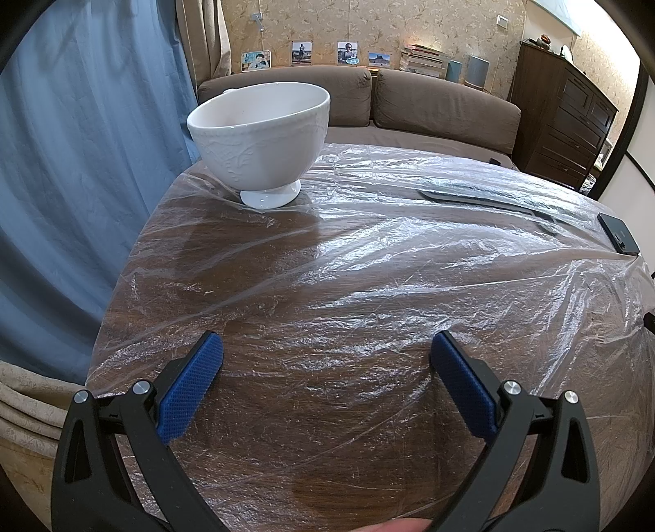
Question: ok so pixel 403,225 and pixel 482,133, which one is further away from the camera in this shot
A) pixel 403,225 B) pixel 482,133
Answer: B

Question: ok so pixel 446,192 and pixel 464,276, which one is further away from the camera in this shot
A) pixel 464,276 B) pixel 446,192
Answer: B

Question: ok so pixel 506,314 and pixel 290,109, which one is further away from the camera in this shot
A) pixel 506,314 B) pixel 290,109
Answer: B

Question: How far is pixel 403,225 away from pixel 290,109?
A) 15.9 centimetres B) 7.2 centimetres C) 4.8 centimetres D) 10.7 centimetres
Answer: D

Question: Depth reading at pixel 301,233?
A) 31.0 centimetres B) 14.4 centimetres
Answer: B

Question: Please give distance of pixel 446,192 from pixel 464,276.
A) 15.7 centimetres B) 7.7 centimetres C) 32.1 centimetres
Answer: B

